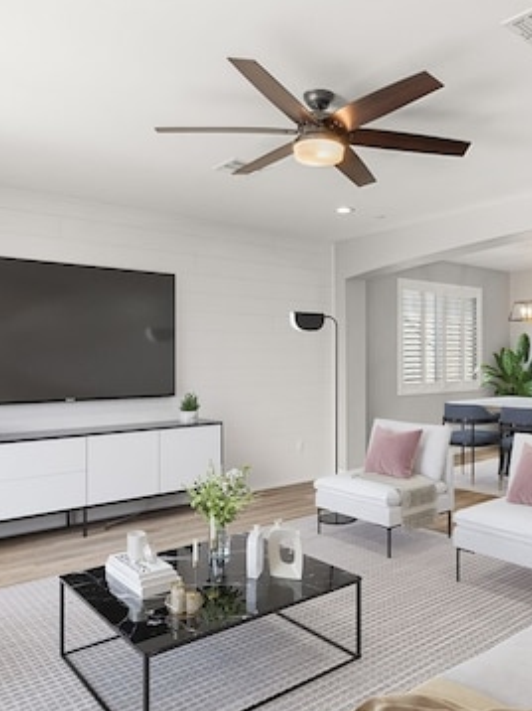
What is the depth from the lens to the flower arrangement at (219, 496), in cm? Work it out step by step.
Edges: (187, 494), (252, 494)
Actual span parallel to the image plane ~ 31.0 cm
Span in the image = 252 - 187 = 65 px
Focal length ~ 610 px
Depth = focal length * actual span / span in the image = 610 * 31.0 / 65 = 290.9 cm
